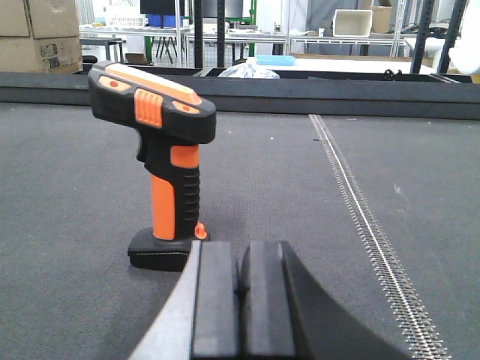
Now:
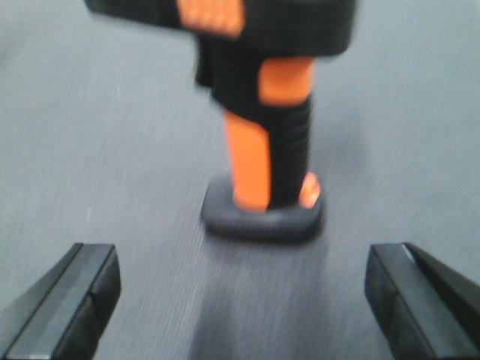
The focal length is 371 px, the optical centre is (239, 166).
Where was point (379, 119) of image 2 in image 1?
[257, 208]
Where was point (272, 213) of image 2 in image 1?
[175, 242]
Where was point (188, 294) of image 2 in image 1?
[112, 296]
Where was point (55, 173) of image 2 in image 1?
[19, 232]
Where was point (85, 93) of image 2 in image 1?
[49, 186]
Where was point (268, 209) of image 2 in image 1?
[173, 240]
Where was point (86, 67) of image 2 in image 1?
[51, 171]
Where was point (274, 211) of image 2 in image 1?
[177, 241]
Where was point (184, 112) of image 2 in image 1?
[124, 199]
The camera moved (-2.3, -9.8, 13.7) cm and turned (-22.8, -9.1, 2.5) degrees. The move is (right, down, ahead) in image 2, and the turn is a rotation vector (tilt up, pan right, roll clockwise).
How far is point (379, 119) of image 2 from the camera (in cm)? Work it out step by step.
Match in image 1: (257, 208)
Lens distortion: small
With the camera's turn undone = (257, 208) rotated by (22.8, 9.1, -2.5) degrees = (318, 54)
Disparity in y = 54 - 119 = -65 px
Pixels from centre = 54 - 166 = -112 px
Depth = (focal length × move down - pixels from centre × move ahead) / disparity = (371 × (-9.8) - (-112) × 13.7) / (-65) = (-3635.8 - (-1534.4)) / (-65) = -2101.4 / (-65) = 32.3 cm
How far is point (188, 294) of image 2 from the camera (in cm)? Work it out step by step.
Match in image 1: (112, 296)
Lens distortion: small
With the camera's turn undone = (112, 296) rotated by (22.8, 9.1, -2.5) degrees = (183, 145)
Disparity in y = 145 - 294 = -149 px
Pixels from centre = 145 - 166 = -21 px
Depth = (focal length × move down - pixels from centre × move ahead) / disparity = (371 × (-9.8) - (-21) × 13.7) / (-149) = (-3635.8 - (-287.7)) / (-149) = -3348.1 / (-149) = 22.5 cm
